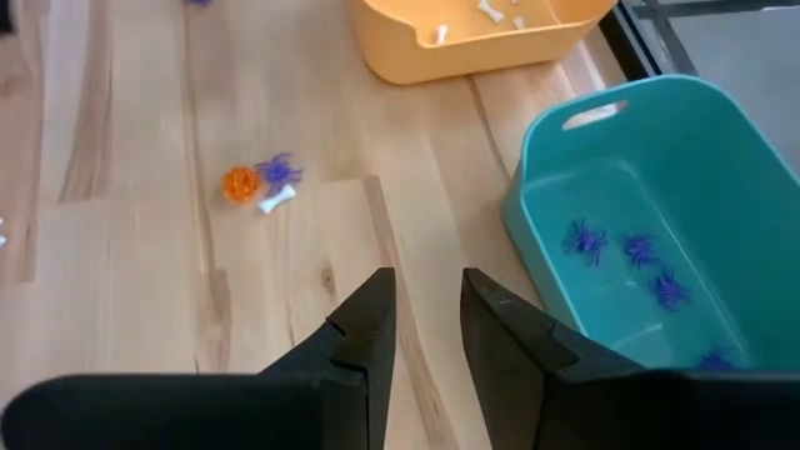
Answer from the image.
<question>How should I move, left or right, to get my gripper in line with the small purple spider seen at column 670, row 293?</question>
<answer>right</answer>
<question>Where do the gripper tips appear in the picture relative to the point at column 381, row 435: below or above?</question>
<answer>above</answer>
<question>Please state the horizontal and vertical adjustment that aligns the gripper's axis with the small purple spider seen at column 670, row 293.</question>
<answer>175 millimeters right, 85 millimeters down</answer>
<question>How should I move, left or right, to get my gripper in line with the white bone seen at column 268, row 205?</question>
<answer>left</answer>
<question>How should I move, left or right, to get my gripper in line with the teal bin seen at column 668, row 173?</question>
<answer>right</answer>
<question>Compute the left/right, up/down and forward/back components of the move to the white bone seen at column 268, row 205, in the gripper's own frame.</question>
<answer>95 millimeters left, 29 millimeters down, 159 millimeters forward</answer>
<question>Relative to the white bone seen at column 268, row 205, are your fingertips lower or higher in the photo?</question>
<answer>lower</answer>
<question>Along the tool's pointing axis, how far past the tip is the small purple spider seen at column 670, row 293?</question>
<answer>142 millimeters</answer>
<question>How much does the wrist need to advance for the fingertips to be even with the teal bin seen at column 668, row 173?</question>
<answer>183 millimeters</answer>
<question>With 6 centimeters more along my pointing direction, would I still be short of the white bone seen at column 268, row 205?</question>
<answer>yes</answer>
